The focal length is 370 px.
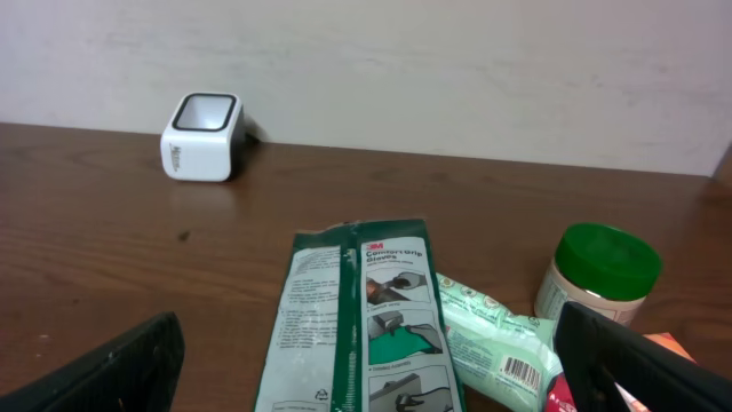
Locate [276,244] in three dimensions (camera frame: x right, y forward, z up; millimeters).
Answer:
(-90, 388, -42)

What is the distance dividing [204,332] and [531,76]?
1.733ft

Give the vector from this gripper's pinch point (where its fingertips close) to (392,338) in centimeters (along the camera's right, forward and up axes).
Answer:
(2.1, 16.4, -5.9)

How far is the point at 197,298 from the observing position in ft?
1.05

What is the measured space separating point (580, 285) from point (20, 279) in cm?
46.4

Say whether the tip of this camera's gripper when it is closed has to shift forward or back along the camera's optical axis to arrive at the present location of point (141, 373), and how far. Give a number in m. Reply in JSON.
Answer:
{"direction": "back", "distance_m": 0.018}

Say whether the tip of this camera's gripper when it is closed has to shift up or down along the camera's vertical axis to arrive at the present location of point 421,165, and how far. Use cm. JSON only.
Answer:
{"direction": "up", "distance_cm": 9.5}

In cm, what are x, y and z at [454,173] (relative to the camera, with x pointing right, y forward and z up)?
(13.9, 56.1, 4.7)

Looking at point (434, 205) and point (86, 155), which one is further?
point (86, 155)

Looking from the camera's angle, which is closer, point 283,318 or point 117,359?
point 117,359

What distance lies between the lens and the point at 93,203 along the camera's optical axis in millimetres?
433

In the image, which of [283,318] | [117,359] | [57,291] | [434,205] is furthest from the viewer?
[434,205]

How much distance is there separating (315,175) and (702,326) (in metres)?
0.45

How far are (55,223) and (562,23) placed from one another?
0.67 meters

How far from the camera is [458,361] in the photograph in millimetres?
261

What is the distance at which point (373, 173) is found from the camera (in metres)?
0.55

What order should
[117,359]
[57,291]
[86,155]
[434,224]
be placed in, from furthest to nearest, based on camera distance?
[86,155]
[434,224]
[57,291]
[117,359]

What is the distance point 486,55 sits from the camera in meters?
0.53

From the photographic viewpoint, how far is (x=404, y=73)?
0.55 metres

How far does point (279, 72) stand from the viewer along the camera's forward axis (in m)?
0.56

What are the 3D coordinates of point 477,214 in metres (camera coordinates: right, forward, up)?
(0.144, 0.464, -0.013)

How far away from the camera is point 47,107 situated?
610 mm

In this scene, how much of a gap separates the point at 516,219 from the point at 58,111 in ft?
2.41

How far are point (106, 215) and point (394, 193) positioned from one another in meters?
0.34

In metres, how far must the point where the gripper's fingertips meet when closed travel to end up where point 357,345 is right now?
0.18

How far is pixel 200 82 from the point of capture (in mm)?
571

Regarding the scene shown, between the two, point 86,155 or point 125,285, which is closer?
point 125,285
